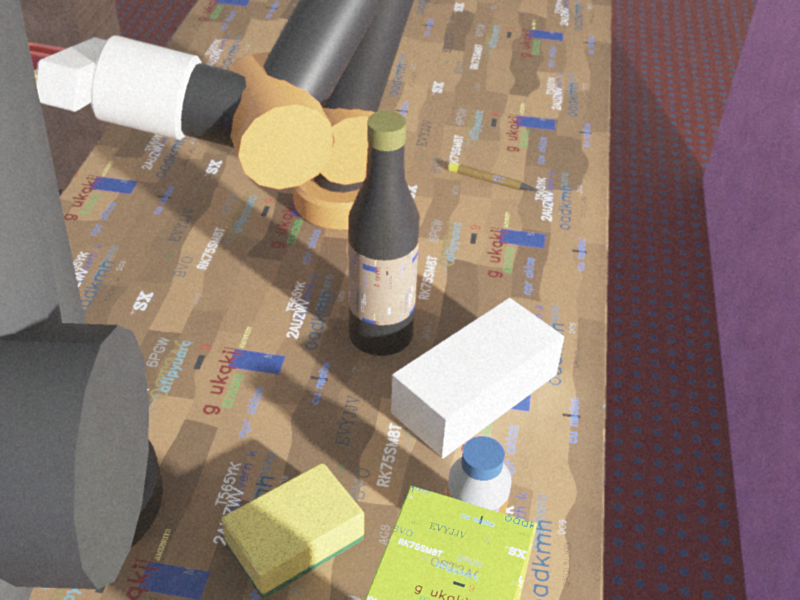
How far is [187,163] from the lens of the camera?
1.083 metres

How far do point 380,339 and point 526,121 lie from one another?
43.1cm

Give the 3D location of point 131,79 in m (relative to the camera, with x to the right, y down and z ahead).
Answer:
(-0.211, -0.174, 0.758)

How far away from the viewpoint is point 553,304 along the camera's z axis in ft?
3.065

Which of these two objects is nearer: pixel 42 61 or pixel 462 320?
pixel 42 61

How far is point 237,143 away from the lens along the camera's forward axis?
2.491 ft

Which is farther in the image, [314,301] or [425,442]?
[314,301]

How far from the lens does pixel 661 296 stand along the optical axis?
6.687ft

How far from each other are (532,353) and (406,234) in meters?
0.148

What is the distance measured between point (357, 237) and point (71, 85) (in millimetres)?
250

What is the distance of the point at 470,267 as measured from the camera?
97.0cm

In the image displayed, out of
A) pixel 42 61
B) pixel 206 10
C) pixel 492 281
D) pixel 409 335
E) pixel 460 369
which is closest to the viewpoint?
pixel 42 61

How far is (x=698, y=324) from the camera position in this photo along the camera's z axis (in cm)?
198.0

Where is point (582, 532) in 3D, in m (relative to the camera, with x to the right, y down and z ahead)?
(0.142, 0.181, 0.748)

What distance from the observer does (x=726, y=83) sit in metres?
2.685

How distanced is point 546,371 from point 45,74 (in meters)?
0.477

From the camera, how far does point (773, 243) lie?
165.7cm

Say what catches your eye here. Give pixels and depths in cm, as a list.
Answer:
- box [475, 376]: 79.5 cm
- pen [490, 177]: 106.8 cm
